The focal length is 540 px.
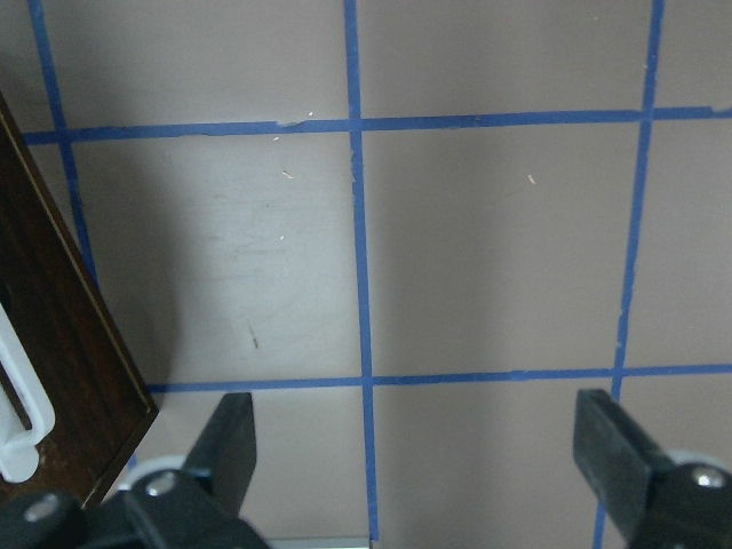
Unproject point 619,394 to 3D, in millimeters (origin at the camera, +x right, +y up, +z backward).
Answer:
(233, -116, -510)

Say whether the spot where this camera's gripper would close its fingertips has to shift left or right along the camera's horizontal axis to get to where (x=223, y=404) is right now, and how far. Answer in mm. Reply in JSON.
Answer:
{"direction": "left", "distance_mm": 51}

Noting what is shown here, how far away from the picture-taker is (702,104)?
42.8 cm

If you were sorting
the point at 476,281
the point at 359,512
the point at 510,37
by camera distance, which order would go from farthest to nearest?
the point at 359,512 > the point at 476,281 > the point at 510,37

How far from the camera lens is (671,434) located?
0.525 metres

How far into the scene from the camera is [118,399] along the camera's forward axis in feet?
1.476

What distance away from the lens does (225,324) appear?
48.2 centimetres

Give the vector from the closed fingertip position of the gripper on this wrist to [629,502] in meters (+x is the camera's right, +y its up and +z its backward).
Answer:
(0.043, -0.010, 0.045)

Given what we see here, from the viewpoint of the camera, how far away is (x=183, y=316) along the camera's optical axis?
479 mm

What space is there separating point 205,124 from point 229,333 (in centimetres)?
18.3

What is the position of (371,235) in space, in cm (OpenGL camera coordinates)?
(-0.3, 3.2, -45.8)

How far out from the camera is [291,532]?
0.556 m

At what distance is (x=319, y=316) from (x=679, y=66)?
0.357 metres

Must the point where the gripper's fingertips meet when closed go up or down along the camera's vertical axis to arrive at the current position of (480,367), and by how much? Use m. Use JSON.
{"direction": "down", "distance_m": 0.050}

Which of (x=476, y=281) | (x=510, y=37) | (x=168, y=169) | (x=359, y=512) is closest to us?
(x=510, y=37)

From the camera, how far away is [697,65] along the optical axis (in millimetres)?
419

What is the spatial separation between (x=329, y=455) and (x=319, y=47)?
37.2cm

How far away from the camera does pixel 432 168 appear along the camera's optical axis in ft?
1.445

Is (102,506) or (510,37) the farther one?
(510,37)

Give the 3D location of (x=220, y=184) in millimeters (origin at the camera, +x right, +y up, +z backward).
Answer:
(-128, 72, -442)

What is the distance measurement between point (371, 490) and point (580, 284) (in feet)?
0.945

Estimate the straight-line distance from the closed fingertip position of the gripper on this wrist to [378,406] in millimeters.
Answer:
363

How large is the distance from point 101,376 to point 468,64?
387mm

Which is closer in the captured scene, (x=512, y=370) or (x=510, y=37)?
(x=510, y=37)

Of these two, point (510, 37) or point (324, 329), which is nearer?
point (510, 37)

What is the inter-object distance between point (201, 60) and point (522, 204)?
0.922 ft

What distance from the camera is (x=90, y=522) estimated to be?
3.86 inches
